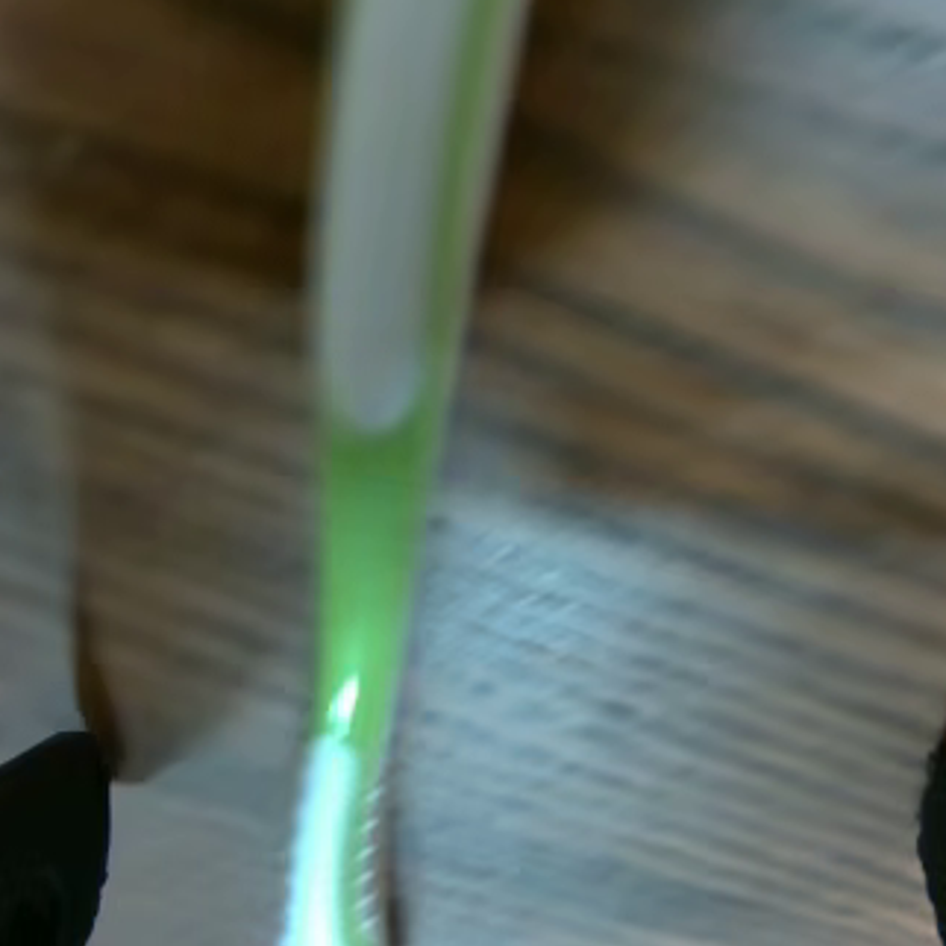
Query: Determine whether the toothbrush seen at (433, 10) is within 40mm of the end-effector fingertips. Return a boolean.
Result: false
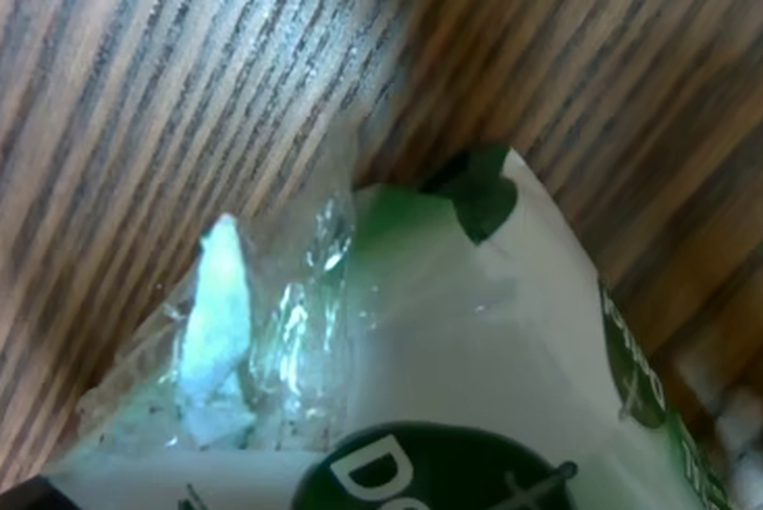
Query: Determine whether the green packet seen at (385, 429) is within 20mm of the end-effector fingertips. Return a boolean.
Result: false
